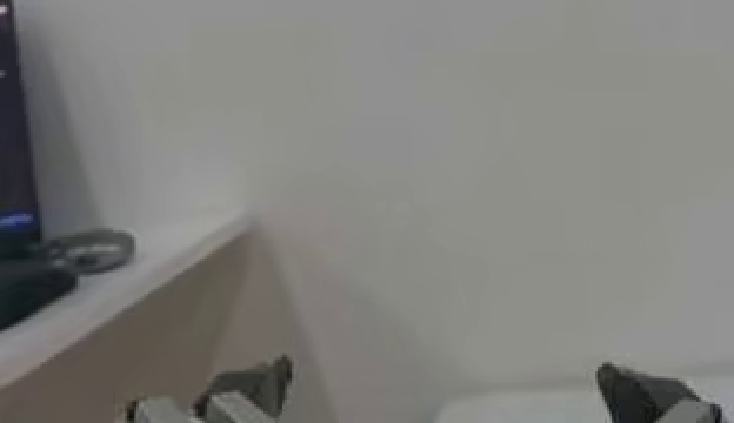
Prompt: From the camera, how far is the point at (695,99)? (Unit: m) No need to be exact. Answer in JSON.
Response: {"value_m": 0.62}

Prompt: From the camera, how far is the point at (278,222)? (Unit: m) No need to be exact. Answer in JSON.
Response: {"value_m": 0.77}

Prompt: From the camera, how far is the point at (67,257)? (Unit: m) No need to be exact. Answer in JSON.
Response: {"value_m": 0.63}

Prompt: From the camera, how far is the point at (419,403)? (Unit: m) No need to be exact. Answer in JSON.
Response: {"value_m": 0.77}

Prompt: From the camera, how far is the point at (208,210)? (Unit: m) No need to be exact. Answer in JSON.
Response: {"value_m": 0.80}

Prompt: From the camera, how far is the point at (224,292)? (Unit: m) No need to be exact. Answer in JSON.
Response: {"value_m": 0.81}

